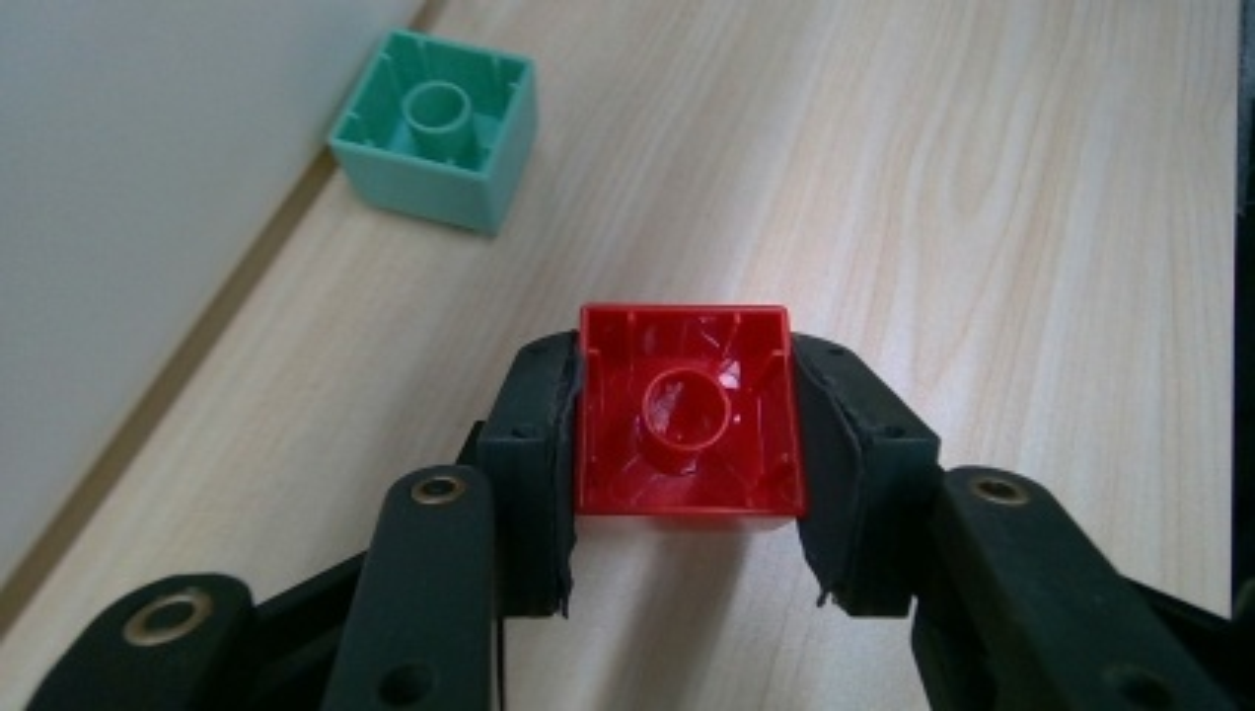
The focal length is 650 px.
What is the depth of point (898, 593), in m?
0.069
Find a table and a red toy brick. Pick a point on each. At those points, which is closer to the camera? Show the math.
Table: at (978, 223), depth ≈ 15.2 cm
Red toy brick: at (685, 413), depth ≈ 9.1 cm
Compare the depths: 9.1 < 15.2
Closer: red toy brick
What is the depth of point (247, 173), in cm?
11.5
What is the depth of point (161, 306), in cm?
10.8
